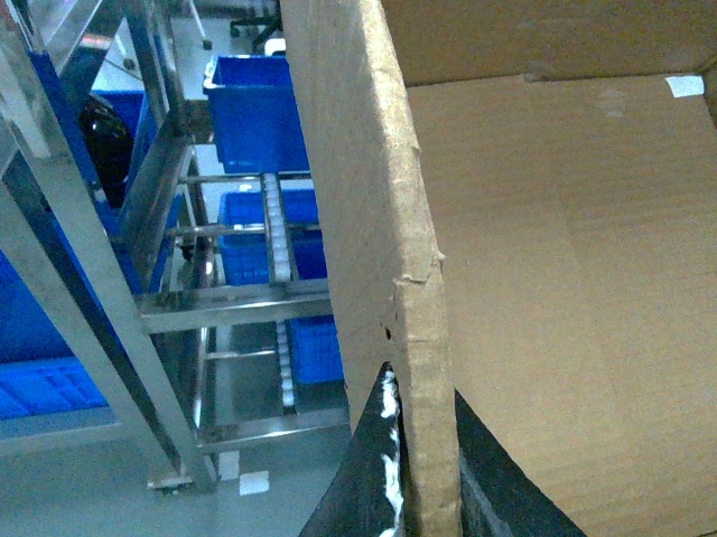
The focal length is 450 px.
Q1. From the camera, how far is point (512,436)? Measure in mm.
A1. 251

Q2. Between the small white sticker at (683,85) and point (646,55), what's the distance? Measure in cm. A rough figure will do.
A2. 5

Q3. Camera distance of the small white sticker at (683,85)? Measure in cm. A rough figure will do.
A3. 33

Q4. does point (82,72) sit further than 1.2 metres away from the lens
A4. no

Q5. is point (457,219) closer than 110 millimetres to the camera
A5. no

